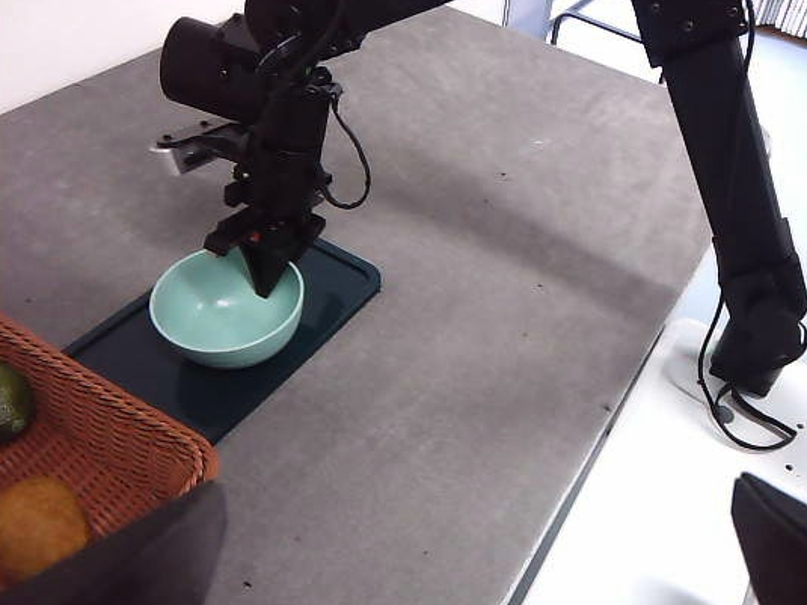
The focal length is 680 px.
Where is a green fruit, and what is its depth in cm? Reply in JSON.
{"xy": [9, 391], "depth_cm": 48.3}
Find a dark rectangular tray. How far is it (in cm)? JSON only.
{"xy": [124, 349], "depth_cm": 58.5}
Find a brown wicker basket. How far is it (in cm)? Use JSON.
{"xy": [127, 459], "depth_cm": 49.0}
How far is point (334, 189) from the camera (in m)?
0.778
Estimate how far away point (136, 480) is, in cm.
49.4
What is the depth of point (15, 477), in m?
0.489
